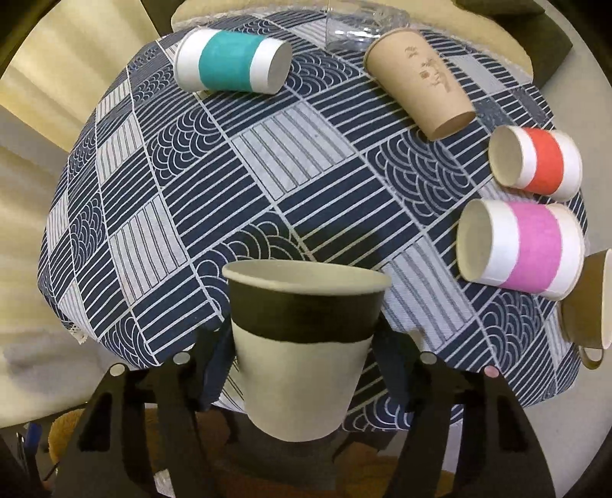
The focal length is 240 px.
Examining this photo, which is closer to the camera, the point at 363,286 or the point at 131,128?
the point at 363,286

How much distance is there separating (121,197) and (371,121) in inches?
9.66

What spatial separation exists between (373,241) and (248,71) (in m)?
0.166

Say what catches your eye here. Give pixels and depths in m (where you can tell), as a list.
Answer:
- pink-banded cup [520,249]
- blue patterned tablecloth [267,161]: 0.170 m
- black band [303,317]
- teal-banded cup [231,61]: 0.135 m
- red-banded cup [536,164]
- brown mug [589,302]

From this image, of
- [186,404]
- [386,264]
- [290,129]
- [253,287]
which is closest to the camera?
[186,404]

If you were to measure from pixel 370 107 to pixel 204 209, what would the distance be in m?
0.165

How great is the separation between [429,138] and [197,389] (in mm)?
214

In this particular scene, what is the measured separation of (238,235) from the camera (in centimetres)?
16.1

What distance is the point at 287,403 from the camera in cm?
8.1

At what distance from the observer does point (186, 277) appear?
15.8 centimetres

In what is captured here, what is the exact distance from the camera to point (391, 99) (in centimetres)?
17.3

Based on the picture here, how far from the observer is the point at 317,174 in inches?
6.49

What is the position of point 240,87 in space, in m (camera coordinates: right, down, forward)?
(-0.055, -0.145, 0.162)

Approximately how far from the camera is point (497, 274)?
10.4 centimetres

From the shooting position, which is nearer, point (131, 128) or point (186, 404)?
point (186, 404)

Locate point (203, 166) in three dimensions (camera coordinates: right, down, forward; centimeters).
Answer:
(-8.3, -7.3, 17.3)

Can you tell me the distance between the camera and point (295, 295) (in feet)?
0.229

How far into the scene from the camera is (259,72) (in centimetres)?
14.2
